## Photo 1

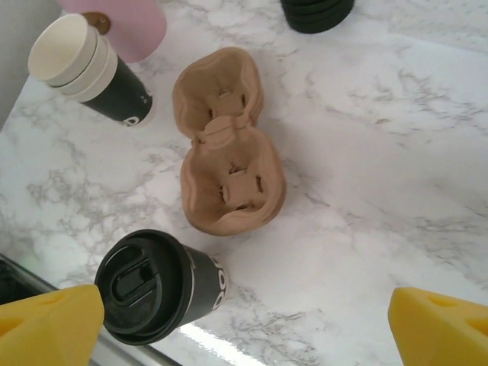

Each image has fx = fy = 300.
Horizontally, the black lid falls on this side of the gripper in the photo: left
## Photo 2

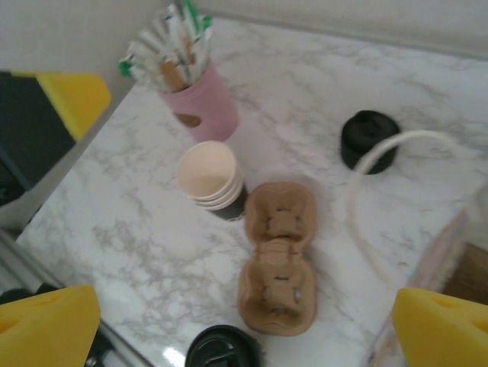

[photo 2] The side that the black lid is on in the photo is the right.
